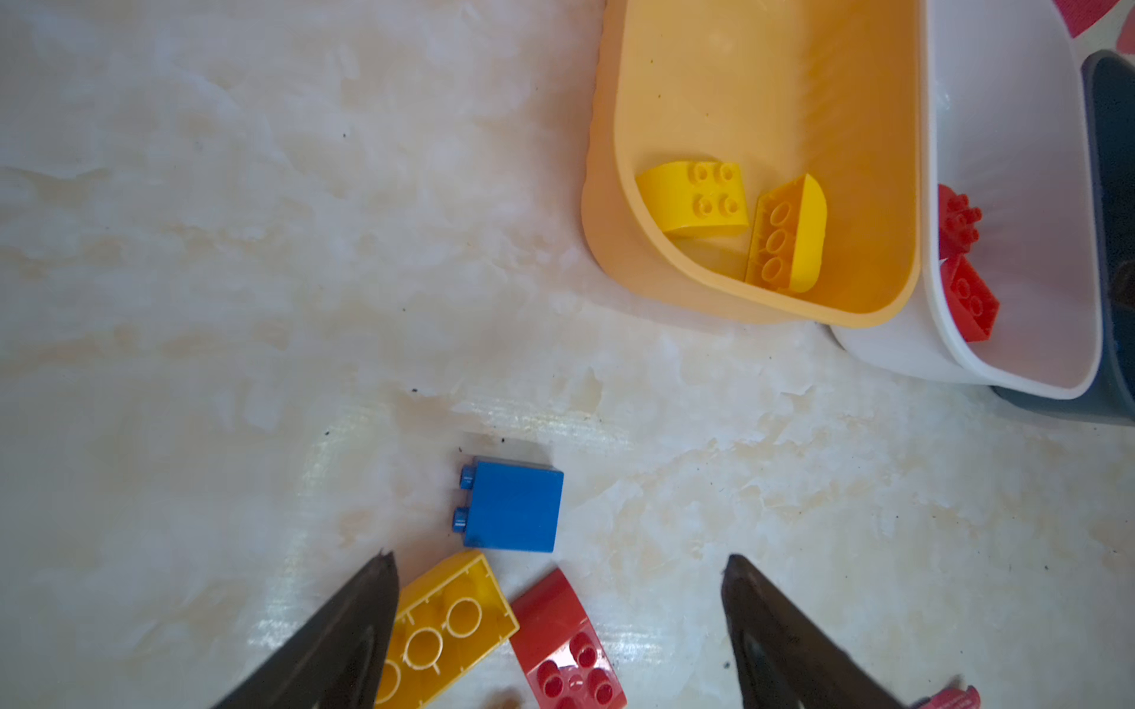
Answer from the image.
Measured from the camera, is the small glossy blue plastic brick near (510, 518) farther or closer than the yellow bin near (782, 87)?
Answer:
Closer.
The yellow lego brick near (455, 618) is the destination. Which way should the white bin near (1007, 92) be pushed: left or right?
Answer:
Left.
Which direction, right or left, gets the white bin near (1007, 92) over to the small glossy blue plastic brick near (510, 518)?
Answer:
Left.
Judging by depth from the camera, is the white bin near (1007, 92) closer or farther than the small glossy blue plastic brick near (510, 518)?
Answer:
Farther.
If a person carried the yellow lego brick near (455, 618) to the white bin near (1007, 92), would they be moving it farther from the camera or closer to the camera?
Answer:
Farther.
